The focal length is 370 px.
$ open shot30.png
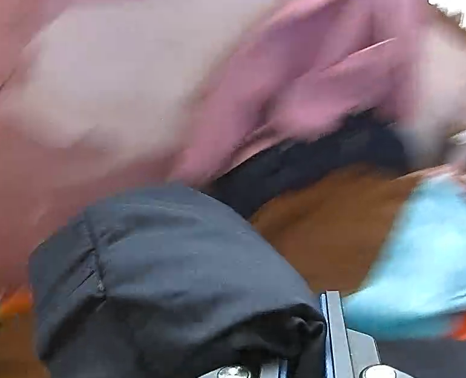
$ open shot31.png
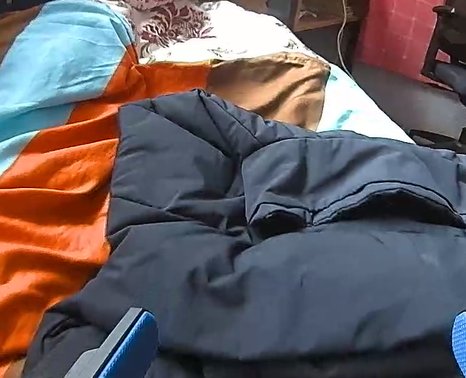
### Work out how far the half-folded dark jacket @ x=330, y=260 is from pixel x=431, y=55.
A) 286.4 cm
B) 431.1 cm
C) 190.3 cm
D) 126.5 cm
D

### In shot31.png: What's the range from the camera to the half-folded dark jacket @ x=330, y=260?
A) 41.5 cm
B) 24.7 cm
B

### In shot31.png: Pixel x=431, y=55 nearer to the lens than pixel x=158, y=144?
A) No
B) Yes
A

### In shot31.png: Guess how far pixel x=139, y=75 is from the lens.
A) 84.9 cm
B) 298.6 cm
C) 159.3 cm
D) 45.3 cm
D

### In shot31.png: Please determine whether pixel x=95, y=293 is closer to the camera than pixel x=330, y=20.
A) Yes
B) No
A

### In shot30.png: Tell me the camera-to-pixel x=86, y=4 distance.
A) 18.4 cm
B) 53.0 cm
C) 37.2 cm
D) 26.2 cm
C

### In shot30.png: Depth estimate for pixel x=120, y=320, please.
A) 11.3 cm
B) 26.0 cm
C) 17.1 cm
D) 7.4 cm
A

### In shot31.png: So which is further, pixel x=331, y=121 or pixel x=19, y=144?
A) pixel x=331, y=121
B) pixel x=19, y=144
A

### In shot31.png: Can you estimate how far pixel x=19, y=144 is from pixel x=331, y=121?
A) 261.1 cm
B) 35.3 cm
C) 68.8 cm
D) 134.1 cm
B

